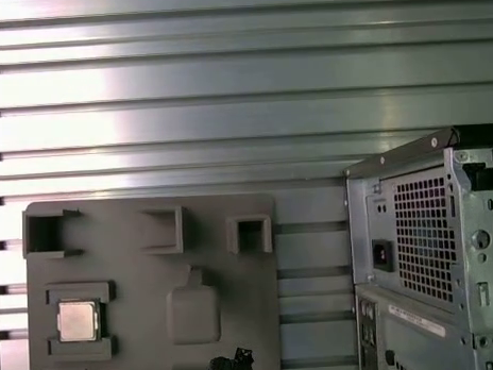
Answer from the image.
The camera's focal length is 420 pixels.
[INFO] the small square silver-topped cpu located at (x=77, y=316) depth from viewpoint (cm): 35.5
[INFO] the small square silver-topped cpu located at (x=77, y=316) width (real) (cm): 3.5
